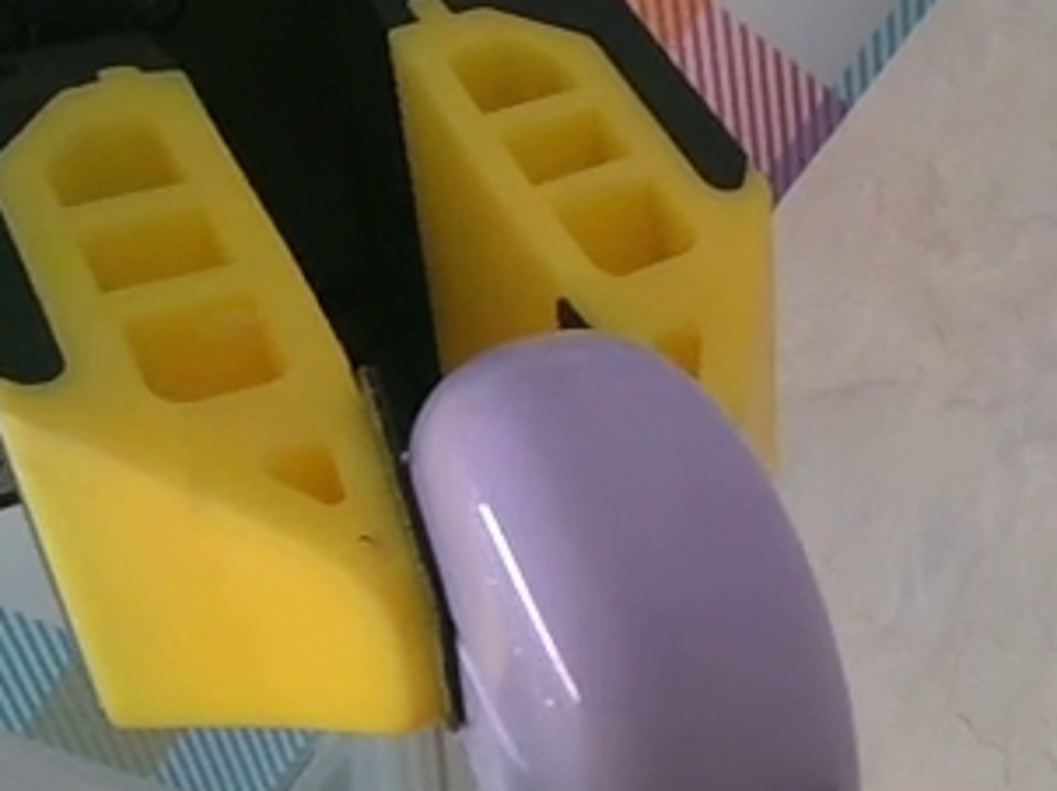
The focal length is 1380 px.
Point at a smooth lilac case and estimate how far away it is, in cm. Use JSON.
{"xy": [663, 747], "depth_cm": 8.6}
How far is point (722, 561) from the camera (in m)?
0.089
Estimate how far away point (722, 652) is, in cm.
8.7
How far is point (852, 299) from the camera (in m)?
0.625
